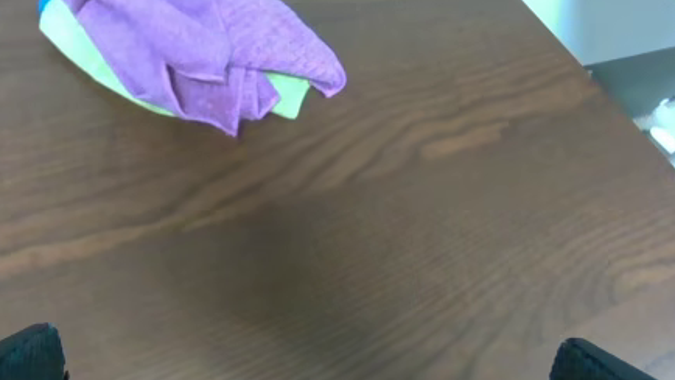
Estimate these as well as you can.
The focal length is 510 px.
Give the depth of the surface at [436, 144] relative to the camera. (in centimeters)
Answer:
The distance from the camera to the surface at [436, 144] is 48.5 centimeters.
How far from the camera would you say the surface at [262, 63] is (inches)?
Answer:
The distance from the camera to the surface at [262, 63] is 16.4 inches.
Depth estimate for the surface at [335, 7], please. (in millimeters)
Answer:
In this image, the depth of the surface at [335, 7] is roughly 560 millimeters.
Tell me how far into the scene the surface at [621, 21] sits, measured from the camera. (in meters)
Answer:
Looking through the camera, the surface at [621, 21] is about 1.269 meters away.
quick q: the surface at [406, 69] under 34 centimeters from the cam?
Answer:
No.
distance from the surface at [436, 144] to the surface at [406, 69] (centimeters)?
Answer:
Between the surface at [436, 144] and the surface at [406, 69], the distance is 9.8 centimeters.
